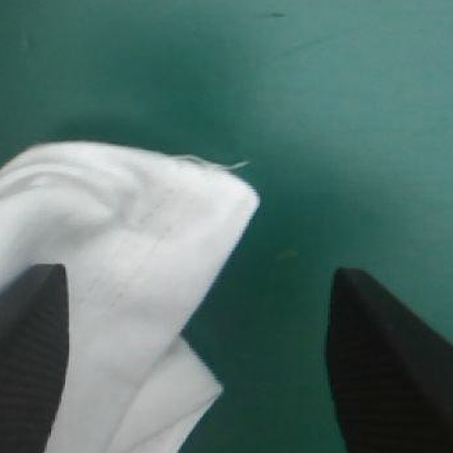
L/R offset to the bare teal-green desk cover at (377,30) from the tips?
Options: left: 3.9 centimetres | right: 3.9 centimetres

right: 3.9 centimetres

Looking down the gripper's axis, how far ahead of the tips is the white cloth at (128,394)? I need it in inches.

0.2 inches.

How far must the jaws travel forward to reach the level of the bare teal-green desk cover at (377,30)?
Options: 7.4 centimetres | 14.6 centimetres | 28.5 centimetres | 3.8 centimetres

3.8 centimetres

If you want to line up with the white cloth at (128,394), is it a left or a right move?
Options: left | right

left

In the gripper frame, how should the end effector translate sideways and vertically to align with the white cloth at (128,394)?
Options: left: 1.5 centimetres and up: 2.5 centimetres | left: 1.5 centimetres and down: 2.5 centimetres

left: 1.5 centimetres and down: 2.5 centimetres

